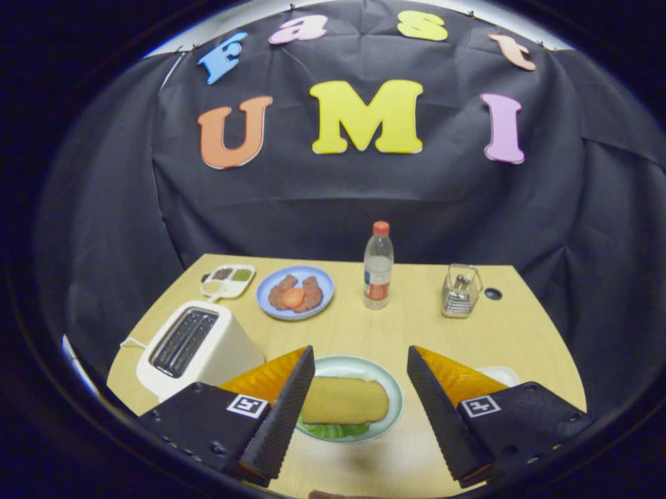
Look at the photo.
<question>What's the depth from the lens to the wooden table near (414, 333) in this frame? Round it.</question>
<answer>Maybe 43 cm.</answer>
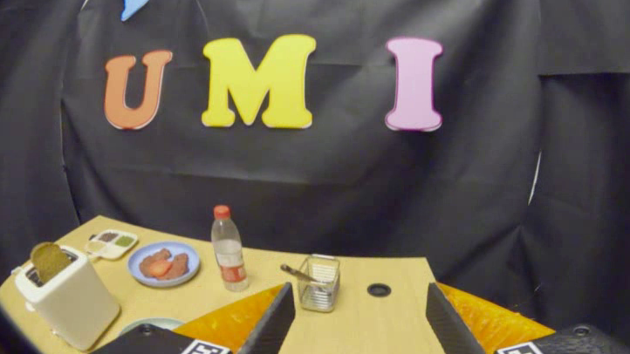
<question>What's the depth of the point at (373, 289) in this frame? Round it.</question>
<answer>Maybe 59 cm.</answer>
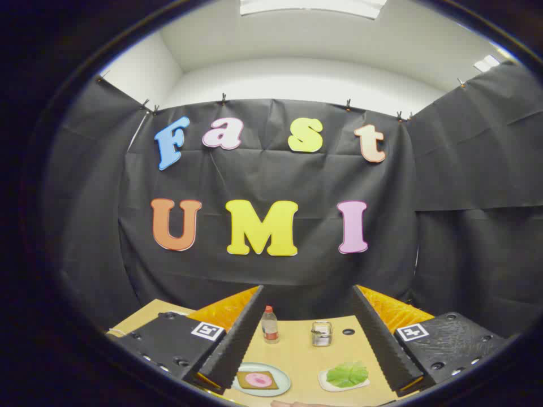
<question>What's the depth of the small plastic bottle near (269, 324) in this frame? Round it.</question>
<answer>Maybe 49 cm.</answer>
